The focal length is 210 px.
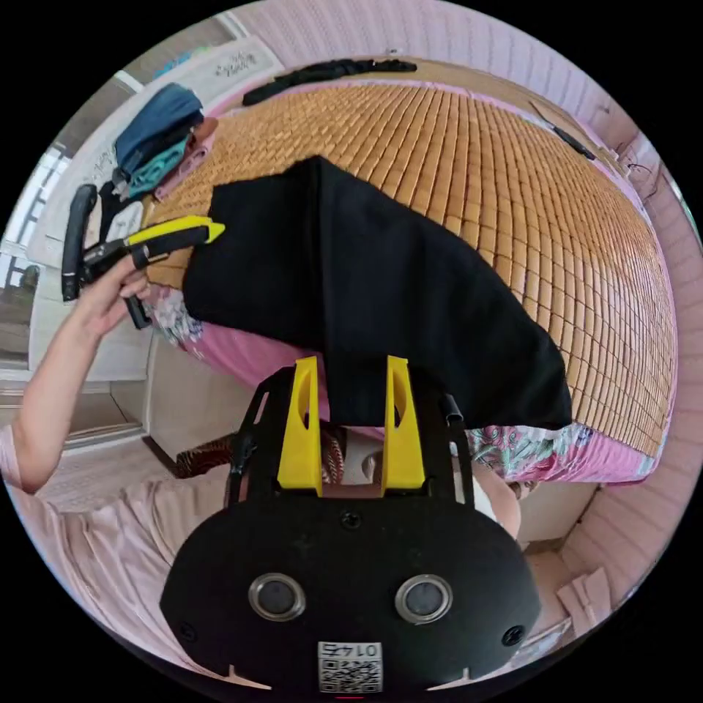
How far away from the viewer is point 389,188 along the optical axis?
265 millimetres

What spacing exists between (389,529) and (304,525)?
22 mm

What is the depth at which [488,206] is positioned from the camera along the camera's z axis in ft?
0.759

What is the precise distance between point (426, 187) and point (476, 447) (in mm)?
403

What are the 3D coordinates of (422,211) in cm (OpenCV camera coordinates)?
(10.5, -22.3, 25.3)

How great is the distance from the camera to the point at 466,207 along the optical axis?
23.9 cm

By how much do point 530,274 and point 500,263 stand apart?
2.06 inches

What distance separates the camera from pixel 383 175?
0.271 m

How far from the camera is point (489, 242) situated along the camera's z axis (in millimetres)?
229

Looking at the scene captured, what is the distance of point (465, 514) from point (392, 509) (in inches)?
0.84

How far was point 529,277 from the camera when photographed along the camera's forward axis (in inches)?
8.44

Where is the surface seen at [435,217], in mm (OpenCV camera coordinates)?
(121, -209, 249)

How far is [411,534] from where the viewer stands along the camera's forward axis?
0.039 m

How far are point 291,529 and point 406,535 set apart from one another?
29 millimetres

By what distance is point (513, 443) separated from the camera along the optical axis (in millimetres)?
215

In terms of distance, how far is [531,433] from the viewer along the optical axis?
208 millimetres

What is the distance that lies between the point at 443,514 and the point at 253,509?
0.053m

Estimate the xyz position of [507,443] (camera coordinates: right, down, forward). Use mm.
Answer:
(208, 113, 216)
